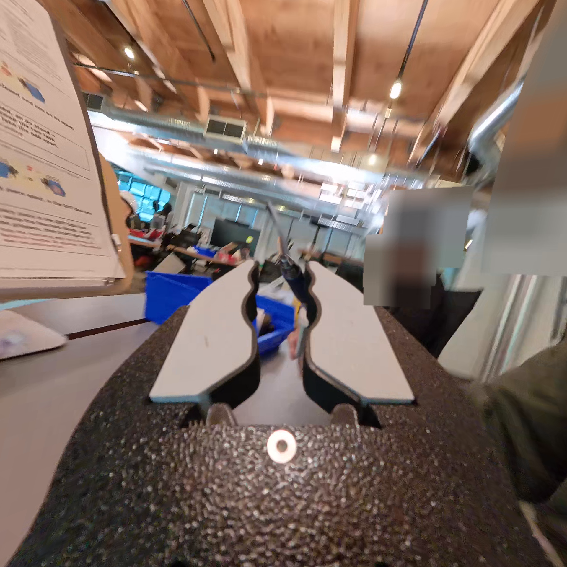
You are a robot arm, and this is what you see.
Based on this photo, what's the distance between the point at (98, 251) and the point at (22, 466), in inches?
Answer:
9.9 in
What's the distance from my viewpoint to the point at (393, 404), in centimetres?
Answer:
6.1 cm
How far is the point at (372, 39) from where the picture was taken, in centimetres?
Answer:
248.2 cm
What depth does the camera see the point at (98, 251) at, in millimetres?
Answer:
337 mm
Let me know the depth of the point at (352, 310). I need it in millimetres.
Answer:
91 mm
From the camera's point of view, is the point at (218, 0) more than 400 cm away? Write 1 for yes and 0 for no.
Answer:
0
